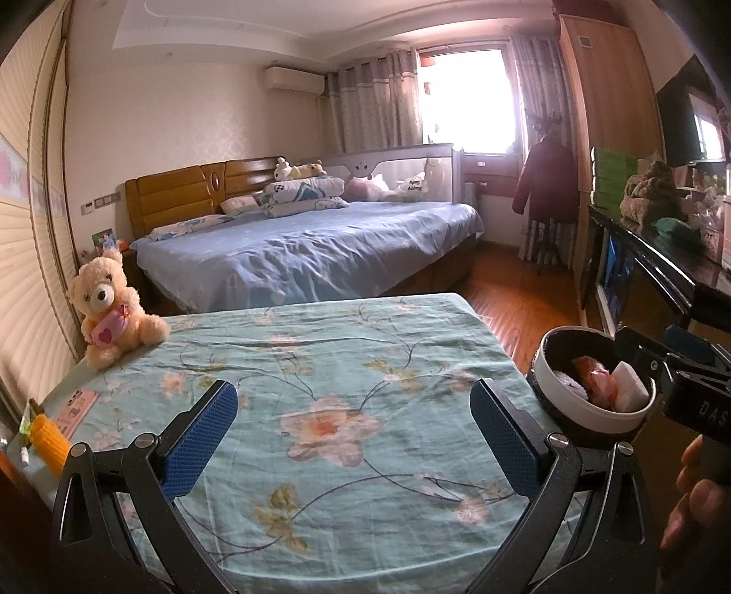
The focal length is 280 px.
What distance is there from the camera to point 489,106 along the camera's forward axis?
2.043 m

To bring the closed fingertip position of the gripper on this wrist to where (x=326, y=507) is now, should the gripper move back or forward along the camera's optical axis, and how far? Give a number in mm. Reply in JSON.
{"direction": "forward", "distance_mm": 61}

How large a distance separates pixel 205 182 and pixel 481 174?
2627 millimetres

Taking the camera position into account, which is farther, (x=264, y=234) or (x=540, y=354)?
(x=264, y=234)

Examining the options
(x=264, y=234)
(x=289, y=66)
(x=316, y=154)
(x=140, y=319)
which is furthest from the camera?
(x=316, y=154)

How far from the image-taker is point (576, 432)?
210 mm

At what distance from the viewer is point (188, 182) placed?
2.081 m

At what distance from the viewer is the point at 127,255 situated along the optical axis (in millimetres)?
1602

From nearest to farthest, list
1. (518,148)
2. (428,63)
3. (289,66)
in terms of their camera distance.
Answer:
(518,148) → (428,63) → (289,66)

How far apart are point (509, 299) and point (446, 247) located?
589 mm

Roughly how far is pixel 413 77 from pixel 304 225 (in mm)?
2345

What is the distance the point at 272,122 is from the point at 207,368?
3.193 m

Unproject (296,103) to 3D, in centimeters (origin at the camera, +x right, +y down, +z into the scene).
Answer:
(-68.3, -243.1, 281.8)

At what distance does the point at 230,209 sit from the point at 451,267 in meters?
1.958

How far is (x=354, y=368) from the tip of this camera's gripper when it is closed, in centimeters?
25.0

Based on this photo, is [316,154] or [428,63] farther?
[316,154]

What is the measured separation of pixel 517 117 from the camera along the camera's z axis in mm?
1844

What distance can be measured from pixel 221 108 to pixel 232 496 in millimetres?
3164

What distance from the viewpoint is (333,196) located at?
1.985 m

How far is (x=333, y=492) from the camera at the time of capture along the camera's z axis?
206 mm

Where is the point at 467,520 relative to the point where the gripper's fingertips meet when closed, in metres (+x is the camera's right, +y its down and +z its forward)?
(0.094, 0.144, 0.033)

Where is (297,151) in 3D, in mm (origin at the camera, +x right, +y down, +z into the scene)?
(-663, -1789, 3032)

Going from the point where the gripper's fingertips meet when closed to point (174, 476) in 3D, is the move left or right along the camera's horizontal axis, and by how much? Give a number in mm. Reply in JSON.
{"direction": "left", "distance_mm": 54}

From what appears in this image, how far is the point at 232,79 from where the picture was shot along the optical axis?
2125mm

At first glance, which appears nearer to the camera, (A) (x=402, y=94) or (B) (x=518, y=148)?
(B) (x=518, y=148)

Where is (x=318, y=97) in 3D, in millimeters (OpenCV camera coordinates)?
(-441, -2672, 3008)

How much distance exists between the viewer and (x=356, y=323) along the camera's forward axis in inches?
18.94
